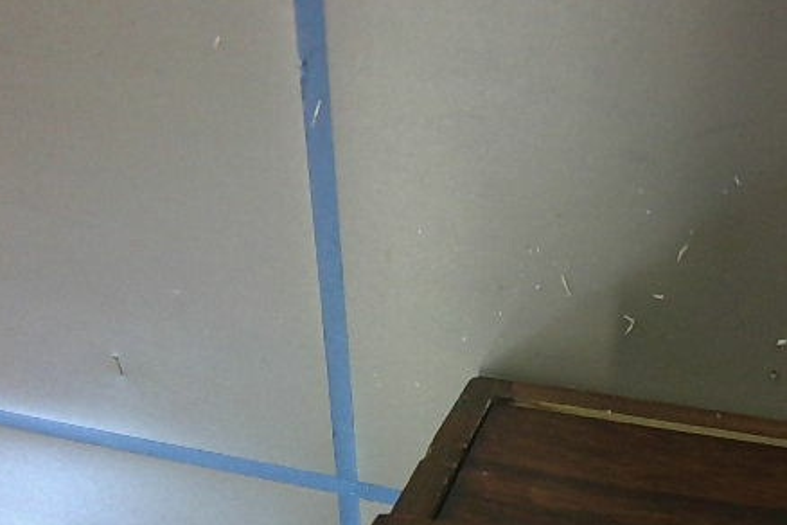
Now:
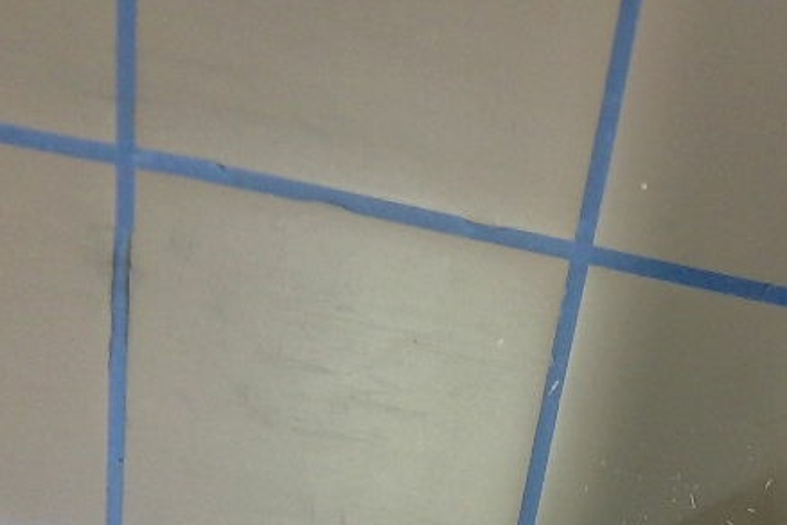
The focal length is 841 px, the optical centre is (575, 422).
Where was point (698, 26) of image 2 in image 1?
out of view
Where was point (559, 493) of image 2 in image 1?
[368, 280]
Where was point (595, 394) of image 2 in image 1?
[381, 115]
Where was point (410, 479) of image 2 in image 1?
[162, 268]
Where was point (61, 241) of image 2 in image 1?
out of view
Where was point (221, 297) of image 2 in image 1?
out of view
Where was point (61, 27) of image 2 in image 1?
out of view
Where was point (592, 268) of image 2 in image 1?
out of view
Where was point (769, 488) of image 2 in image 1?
[685, 258]
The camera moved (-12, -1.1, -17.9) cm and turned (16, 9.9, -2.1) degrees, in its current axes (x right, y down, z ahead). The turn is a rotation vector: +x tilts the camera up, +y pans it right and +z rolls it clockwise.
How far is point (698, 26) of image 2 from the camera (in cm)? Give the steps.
Match in image 1: out of view, so can't triangulate
Depth by eye ≈ 39.7 cm
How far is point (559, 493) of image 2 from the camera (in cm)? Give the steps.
Match in image 1: (368, 280)
Lens distortion: small
With the camera's turn undone = (368, 280) rotated by (-16, -9.9, 2.1) degrees = (209, 505)
Parallax in x = 209 − 559 = -350 px
Pixels from centre = 209 − 575 = -366 px
Depth = (focal length × move right − pixels from centre × move ahead) ÷ parallax = (841 × (-12) − (-366) × (-17.9)) ÷ (-350) = (-10092 − 6551.4) ÷ (-350) = -16643.4 ÷ (-350) = 47.6 cm
